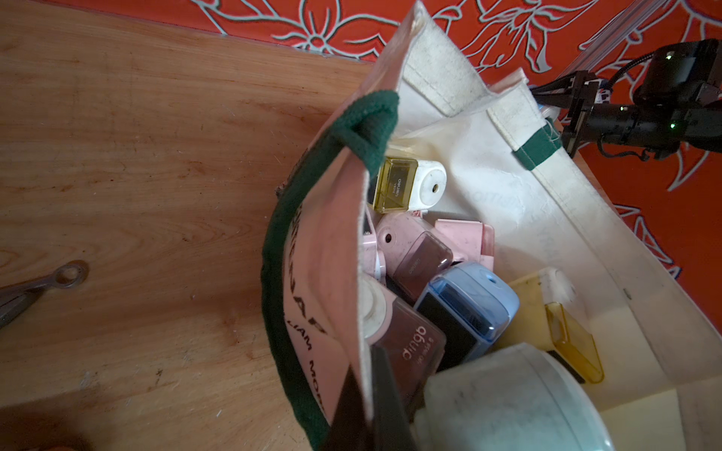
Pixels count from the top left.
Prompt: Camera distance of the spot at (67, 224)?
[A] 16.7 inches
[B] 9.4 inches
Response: B

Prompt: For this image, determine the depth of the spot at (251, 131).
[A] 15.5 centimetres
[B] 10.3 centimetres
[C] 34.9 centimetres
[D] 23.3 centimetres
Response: C

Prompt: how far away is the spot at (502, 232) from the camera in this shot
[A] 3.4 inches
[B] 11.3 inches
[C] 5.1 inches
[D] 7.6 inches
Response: B

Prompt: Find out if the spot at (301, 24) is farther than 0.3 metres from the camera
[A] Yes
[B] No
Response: A

